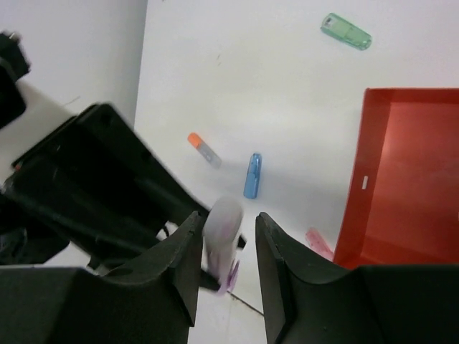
gap between jaw tips and the red-orange tray at 400,220?
A) 12.0 centimeters
B) 6.1 centimeters
C) 46.0 centimeters
D) 23.5 centimeters
Answer: D
Which way is the blue marker at 252,180, left or right of the gripper jaws?
A) right
B) left
Answer: A
What is the remaining forward travel for the fingers to reach the blue marker at 252,180?
A) 25.5 centimeters
B) 38.9 centimeters
C) 16.8 centimeters
D) 59.4 centimeters
Answer: A
right shift needed to reach the stubby translucent mint-green plastic marker at 335,26?
A) No
B) Yes
Answer: B
Is the stubby translucent mint-green plastic marker at 335,26 beyond where the jaws end up after a 20 centimeters advance along their pointing direction?
A) No
B) Yes
Answer: B
